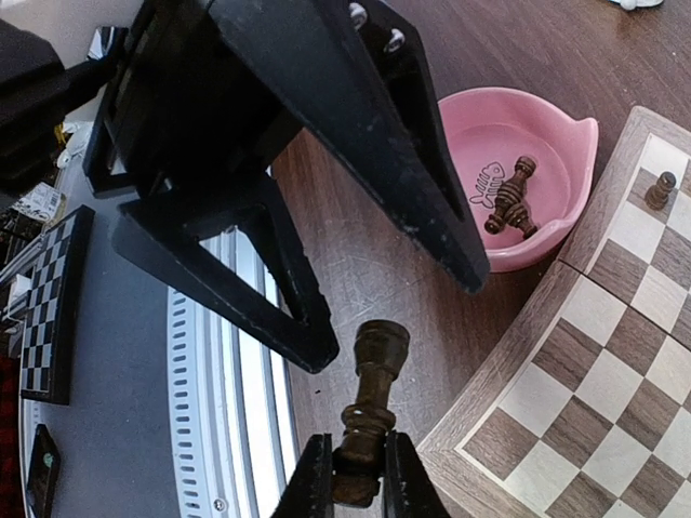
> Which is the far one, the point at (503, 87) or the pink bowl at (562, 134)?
the point at (503, 87)
